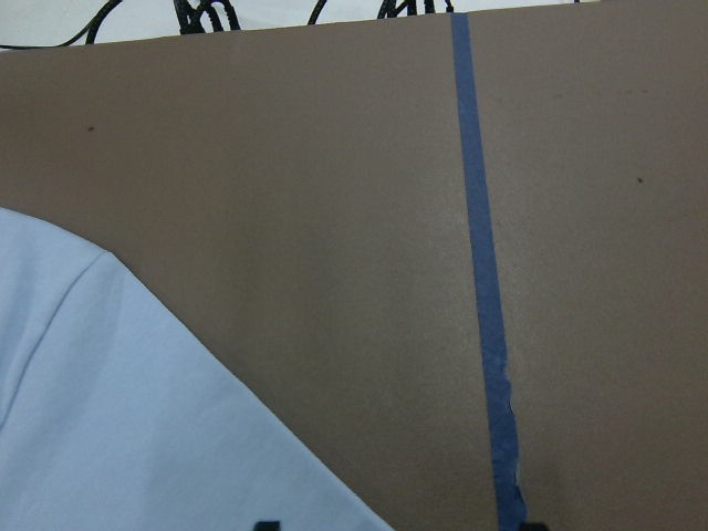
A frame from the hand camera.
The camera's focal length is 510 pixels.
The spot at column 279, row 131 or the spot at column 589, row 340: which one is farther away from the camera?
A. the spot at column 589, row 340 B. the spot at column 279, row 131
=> B
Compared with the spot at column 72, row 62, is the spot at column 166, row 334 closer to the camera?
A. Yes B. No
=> A
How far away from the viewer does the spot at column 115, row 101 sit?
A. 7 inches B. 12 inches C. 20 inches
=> B
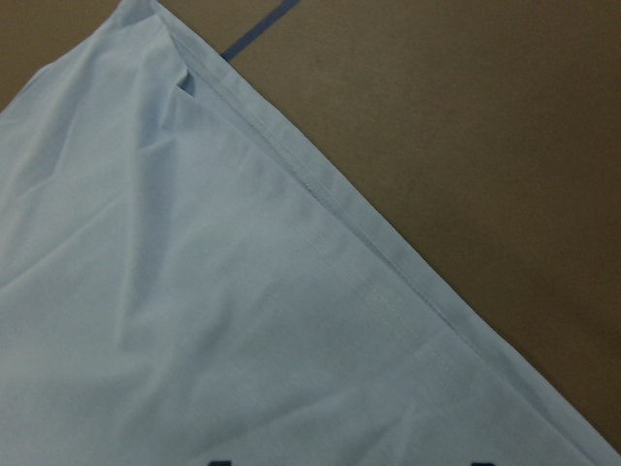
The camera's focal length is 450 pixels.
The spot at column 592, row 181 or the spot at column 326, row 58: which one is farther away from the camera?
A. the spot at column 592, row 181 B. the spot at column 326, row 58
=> B
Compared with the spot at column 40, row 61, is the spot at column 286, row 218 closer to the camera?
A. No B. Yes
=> B
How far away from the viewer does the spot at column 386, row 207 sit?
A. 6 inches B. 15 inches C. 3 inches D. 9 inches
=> D
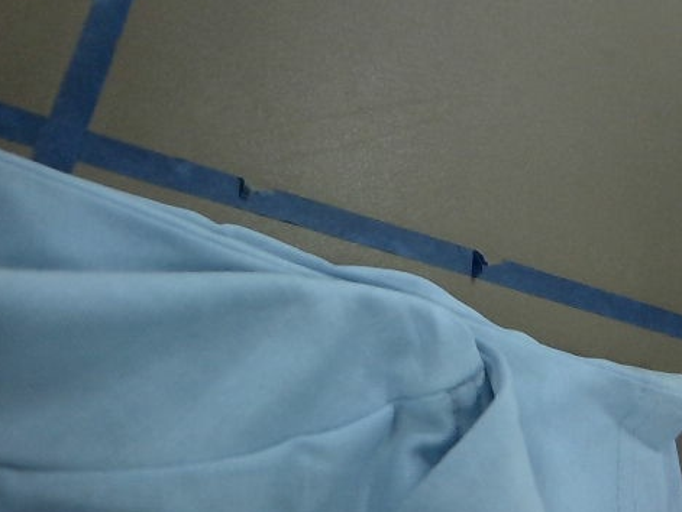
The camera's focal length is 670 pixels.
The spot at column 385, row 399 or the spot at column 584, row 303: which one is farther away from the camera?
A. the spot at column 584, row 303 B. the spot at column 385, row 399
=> A
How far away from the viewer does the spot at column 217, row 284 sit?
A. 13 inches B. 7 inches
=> B
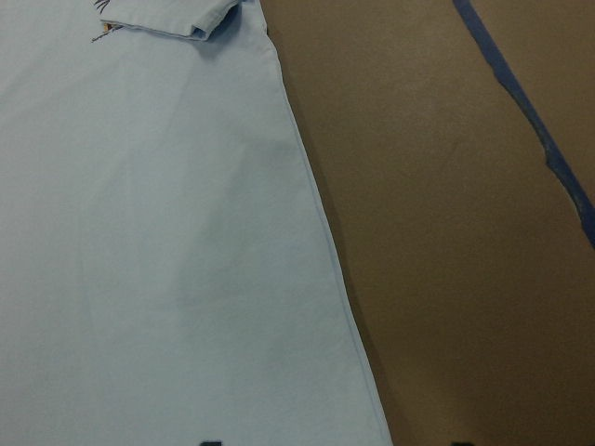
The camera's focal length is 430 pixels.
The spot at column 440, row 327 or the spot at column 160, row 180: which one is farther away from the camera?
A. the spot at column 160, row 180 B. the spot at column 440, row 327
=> A
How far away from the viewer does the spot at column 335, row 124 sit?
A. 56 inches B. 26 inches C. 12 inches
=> C
